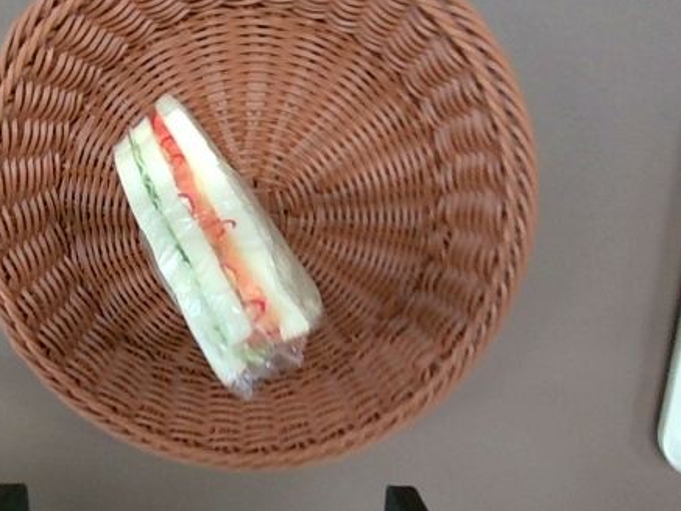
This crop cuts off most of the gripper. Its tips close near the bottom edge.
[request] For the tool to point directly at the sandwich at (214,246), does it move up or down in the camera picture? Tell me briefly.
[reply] The answer is up.
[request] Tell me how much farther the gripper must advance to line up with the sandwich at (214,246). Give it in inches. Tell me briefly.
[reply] Estimated 4.7 inches.
